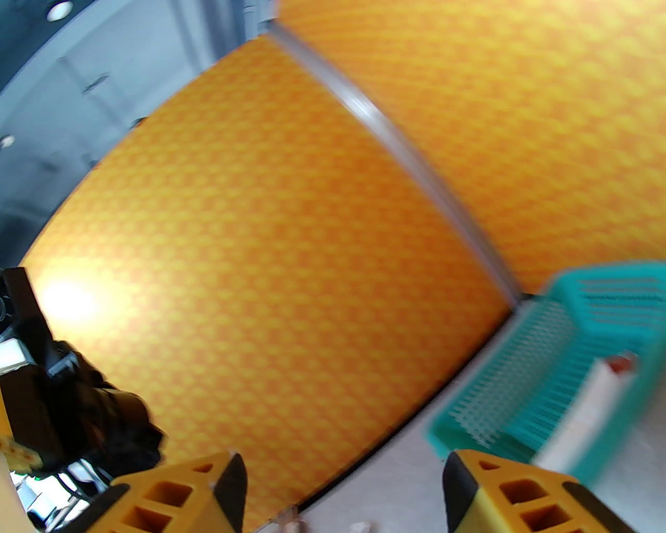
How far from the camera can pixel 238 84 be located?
685 mm

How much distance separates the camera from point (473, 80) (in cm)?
43.3

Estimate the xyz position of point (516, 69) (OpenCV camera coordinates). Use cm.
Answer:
(24.5, -29.4, 35.2)

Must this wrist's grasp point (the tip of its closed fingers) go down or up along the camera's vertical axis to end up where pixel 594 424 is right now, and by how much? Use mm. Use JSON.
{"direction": "down", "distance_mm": 116}

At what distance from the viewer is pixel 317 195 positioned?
0.715 metres

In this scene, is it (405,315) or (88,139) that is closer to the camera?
(405,315)

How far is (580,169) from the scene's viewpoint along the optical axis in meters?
0.383

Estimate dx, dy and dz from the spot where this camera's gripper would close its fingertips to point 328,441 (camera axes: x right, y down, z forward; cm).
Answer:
(-1.9, 29.2, 62.1)

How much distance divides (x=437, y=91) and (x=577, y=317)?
44.9 centimetres

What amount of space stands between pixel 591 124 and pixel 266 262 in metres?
0.628

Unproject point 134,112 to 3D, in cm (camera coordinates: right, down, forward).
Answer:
(-192.7, -165.0, 255.9)

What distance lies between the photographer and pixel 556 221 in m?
0.502

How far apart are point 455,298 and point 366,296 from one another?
20.7cm

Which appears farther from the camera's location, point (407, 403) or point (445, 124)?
point (407, 403)

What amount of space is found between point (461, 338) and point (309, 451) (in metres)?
0.424

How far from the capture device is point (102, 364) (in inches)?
24.96

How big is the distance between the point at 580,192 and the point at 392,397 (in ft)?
1.833

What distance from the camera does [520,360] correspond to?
465 millimetres

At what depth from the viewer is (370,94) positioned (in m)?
0.679

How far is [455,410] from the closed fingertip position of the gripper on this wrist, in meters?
0.417

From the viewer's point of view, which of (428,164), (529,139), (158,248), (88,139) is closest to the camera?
(529,139)

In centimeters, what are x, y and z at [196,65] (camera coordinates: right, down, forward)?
(-138.0, -217.6, 268.6)

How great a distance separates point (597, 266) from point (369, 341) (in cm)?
47.8

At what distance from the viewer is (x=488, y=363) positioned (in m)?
0.463

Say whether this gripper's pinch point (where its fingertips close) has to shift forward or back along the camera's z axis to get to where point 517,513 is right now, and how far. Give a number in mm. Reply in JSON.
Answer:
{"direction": "back", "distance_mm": 36}

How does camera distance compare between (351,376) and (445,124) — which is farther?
(351,376)

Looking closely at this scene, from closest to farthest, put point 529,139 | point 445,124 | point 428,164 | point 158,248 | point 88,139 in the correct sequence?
point 529,139, point 445,124, point 158,248, point 428,164, point 88,139
